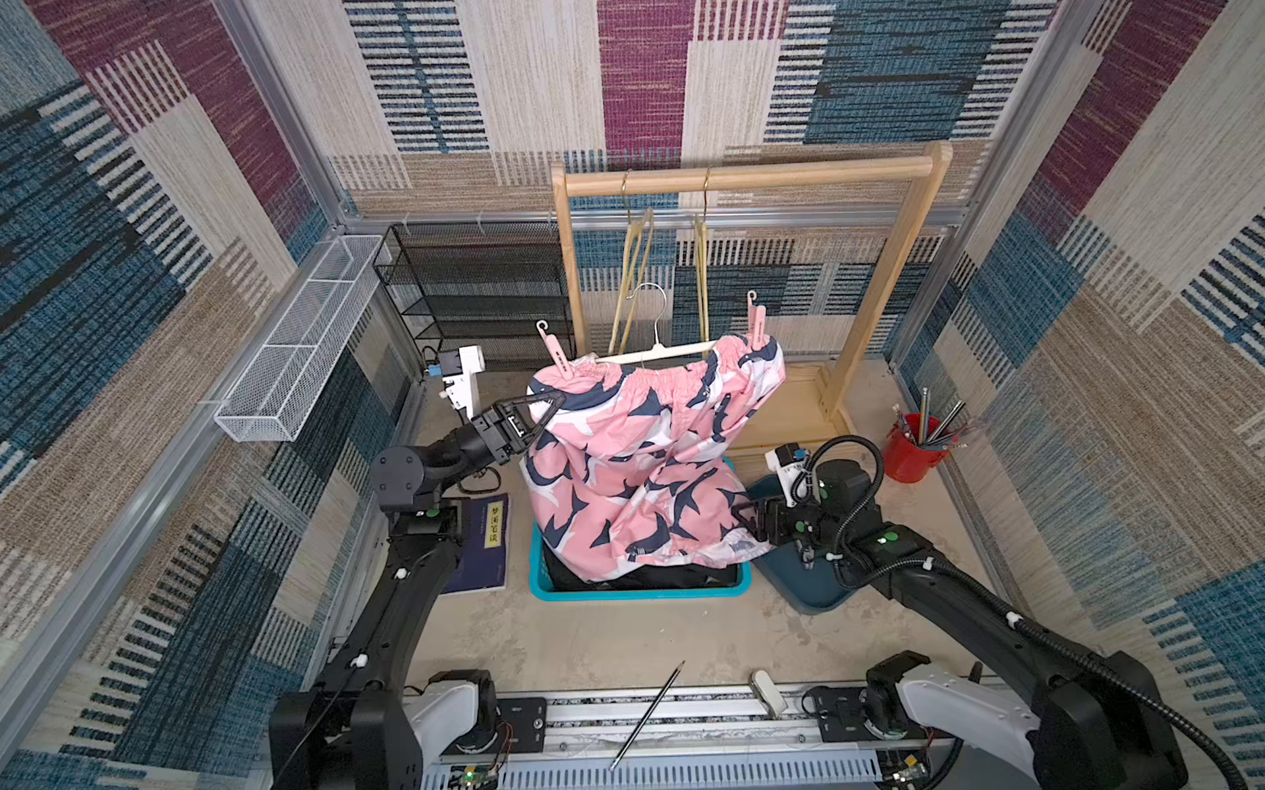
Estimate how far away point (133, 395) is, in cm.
56.2
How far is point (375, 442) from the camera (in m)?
1.081
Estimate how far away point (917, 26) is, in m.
0.739
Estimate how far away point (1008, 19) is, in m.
0.739
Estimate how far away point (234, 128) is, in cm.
71.4
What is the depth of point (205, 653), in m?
0.658
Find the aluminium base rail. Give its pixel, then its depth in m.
(715, 737), 0.742 m
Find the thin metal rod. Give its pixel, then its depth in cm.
(650, 713), 76.1 cm
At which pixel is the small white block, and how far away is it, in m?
(763, 683), 0.753 m
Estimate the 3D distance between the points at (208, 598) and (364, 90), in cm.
77.6
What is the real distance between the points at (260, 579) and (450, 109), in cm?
79.1
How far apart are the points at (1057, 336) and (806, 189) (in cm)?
48.1
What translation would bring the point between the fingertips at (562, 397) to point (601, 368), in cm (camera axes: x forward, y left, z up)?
-0.6, -4.8, 3.5
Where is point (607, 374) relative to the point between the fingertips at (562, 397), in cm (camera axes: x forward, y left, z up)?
-0.1, -5.6, 2.8
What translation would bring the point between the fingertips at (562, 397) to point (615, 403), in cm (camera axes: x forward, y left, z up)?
0.6, -6.5, -0.8
